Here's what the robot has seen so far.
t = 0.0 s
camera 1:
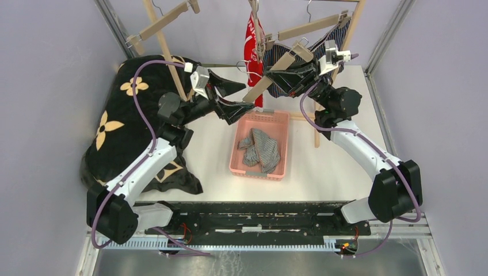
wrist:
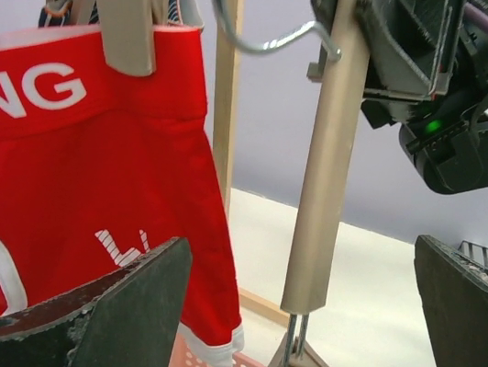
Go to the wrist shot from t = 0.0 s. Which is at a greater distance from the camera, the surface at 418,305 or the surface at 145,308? the surface at 418,305
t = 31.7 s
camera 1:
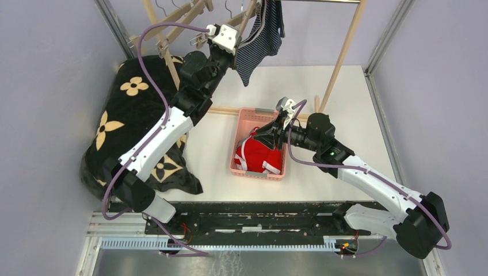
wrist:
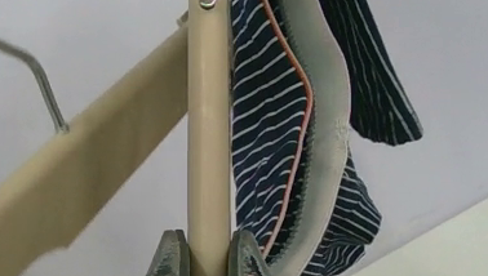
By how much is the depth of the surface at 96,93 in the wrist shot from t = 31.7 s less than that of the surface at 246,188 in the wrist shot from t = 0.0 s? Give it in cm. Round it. 43 centimeters
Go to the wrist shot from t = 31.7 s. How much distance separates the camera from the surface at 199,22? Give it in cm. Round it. 14 centimeters
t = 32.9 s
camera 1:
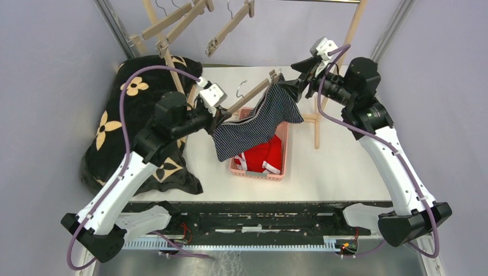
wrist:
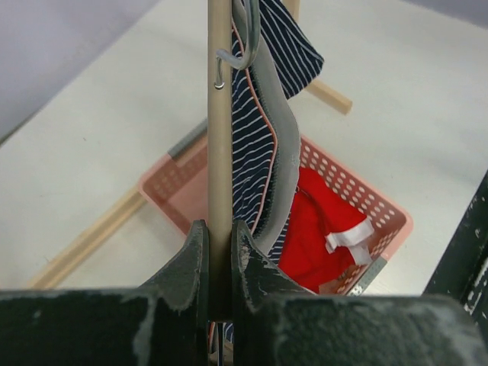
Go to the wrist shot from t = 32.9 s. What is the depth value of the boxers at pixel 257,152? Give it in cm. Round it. 18 centimeters
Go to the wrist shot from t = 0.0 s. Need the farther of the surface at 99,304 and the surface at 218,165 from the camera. the surface at 218,165
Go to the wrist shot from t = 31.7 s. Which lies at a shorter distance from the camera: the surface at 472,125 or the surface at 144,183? the surface at 144,183
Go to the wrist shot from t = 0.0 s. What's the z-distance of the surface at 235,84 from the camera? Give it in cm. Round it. 46 centimeters
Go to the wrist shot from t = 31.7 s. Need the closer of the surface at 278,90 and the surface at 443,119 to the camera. the surface at 278,90
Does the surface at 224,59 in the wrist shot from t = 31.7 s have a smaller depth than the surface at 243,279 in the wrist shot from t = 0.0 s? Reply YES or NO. YES
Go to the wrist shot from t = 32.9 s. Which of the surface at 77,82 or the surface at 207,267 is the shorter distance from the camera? the surface at 207,267
